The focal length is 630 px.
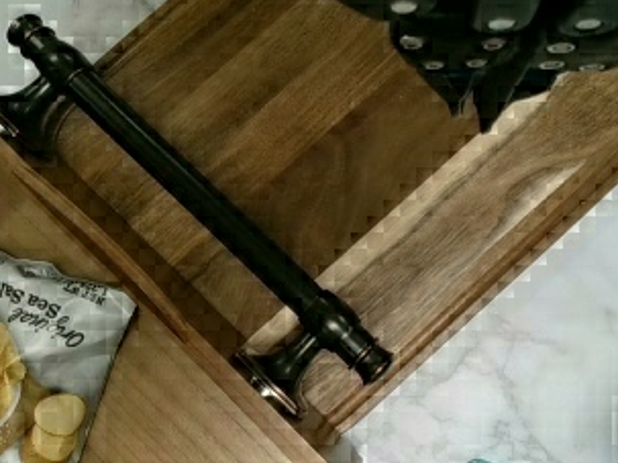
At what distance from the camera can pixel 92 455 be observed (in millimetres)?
411

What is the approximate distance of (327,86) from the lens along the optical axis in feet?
1.48

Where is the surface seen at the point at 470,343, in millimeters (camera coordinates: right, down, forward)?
(110, 76, 423)

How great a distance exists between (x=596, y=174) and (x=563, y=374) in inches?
5.46

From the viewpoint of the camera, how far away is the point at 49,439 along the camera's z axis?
37.5 centimetres

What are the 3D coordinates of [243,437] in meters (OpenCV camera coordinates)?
(-0.041, 0.130, 0.404)

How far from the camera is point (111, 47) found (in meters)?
0.47

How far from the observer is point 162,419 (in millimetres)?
411

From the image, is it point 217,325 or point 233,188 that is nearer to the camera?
point 217,325

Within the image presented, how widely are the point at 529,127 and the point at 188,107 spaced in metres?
0.24

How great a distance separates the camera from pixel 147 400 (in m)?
0.41

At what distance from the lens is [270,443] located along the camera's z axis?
398 millimetres

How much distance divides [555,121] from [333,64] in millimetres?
162

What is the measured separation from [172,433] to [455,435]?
184 millimetres

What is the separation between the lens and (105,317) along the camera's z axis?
0.39m

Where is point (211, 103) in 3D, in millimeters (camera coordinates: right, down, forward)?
(-70, -92, 457)

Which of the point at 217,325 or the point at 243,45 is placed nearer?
the point at 217,325

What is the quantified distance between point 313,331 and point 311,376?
7.7 cm

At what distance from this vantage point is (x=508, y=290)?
0.42 meters

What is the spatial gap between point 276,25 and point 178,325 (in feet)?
0.79

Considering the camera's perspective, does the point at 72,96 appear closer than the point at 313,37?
Yes
